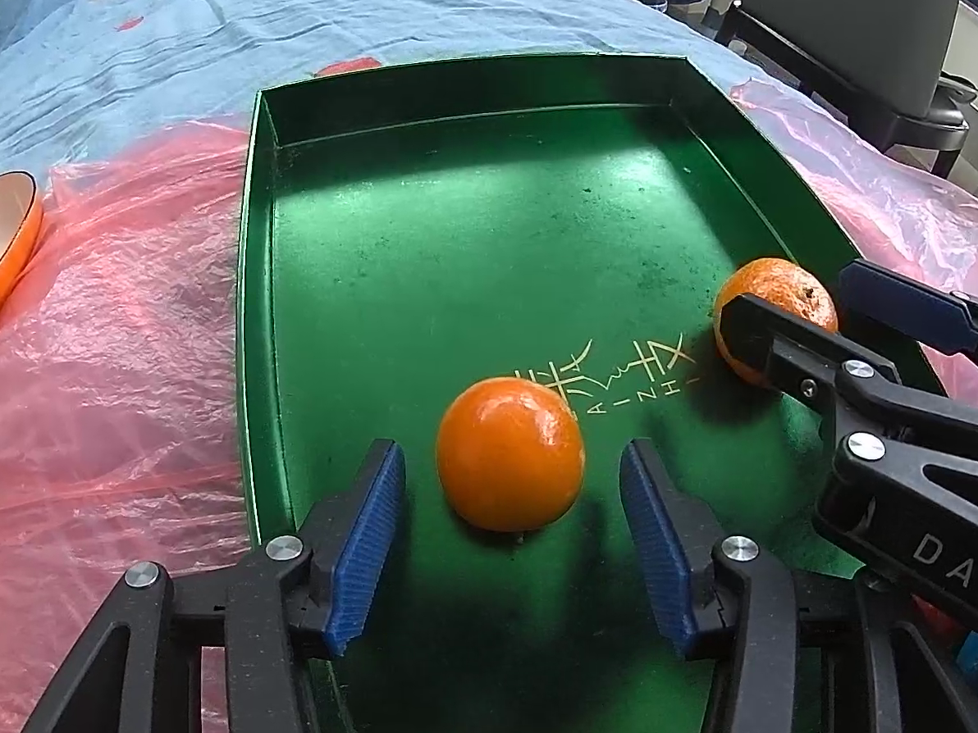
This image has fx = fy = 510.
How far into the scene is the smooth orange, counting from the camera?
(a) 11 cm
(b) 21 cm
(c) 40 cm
(a) 11 cm
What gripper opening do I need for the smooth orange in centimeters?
4 cm
